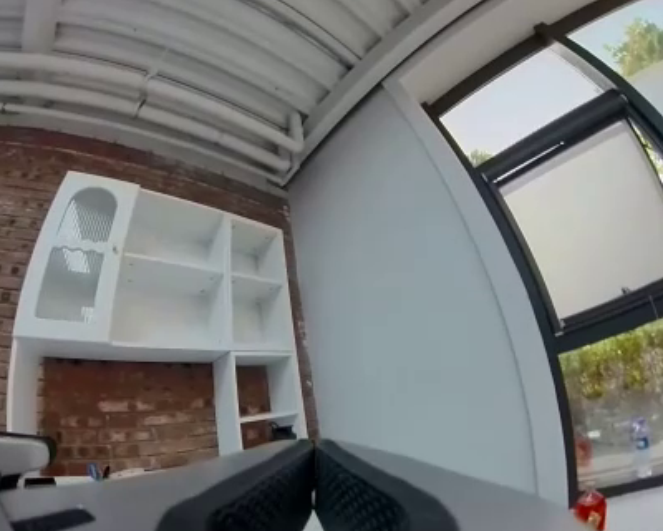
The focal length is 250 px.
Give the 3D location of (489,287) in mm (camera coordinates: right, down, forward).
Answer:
(554, 60, 807)

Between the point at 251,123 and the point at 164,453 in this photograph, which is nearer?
the point at 164,453

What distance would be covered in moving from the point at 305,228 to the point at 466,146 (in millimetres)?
1107

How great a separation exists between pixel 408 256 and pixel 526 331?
1.807 feet

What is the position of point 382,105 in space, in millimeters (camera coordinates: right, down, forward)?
(312, -985, 1458)

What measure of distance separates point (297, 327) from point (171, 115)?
1.43 metres

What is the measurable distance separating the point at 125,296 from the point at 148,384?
0.38m

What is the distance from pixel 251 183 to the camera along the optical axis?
5.977ft

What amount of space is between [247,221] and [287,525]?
4.070 ft

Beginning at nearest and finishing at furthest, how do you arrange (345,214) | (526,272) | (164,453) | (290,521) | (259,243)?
(290,521)
(164,453)
(526,272)
(259,243)
(345,214)

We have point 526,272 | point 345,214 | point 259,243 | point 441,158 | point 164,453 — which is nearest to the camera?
point 164,453

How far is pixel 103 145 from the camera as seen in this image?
1.12 metres

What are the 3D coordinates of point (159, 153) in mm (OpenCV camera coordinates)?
(-1061, -757, 1378)

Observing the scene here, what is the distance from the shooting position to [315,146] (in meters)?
1.91

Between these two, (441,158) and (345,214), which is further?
(345,214)

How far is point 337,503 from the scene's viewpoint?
0.223 feet

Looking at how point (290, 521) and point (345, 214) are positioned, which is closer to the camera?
point (290, 521)

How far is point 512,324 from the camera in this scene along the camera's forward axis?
2.346 ft

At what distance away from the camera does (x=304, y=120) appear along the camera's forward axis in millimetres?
1839

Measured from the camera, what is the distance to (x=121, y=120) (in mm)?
1070

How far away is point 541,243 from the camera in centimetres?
97.5

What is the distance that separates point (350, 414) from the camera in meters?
1.08

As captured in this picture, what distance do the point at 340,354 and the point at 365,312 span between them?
0.864ft
